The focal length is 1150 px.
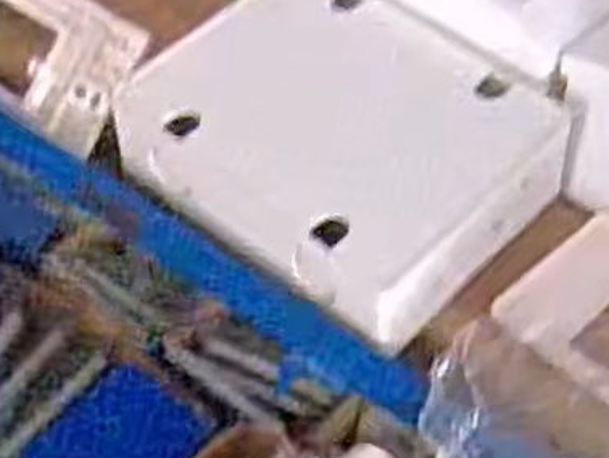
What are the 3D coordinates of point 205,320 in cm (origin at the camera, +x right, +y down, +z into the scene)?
(-8.2, 7.6, 96.6)

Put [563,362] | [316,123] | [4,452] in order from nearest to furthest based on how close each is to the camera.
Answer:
[563,362]
[316,123]
[4,452]

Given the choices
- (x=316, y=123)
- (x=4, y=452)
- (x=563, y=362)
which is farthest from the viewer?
(x=4, y=452)

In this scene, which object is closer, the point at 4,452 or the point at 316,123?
the point at 316,123

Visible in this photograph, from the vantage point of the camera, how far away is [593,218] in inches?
16.59

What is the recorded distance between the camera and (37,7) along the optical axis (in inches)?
18.58

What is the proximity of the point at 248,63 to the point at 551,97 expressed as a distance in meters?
0.12

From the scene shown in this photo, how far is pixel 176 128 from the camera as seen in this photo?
40.4cm

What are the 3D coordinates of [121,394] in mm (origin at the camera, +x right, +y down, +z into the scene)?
(-147, 133, 934)

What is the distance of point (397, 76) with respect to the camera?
428 mm

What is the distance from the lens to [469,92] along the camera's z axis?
416 mm

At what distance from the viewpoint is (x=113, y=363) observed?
95.1 cm

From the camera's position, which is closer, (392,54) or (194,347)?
(392,54)

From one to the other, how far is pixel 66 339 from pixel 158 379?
0.277ft

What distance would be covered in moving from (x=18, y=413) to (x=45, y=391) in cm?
2.9

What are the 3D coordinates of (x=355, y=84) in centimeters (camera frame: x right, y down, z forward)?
(1.9, -5.4, 43.1)

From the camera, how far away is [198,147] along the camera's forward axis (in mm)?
423

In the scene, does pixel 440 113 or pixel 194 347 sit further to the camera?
pixel 194 347

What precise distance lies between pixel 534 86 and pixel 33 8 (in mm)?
206

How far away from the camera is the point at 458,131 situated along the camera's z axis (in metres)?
0.41

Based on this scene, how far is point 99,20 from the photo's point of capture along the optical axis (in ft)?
1.52

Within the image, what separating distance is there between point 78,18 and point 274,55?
0.277 ft

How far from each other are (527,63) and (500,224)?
0.199 ft
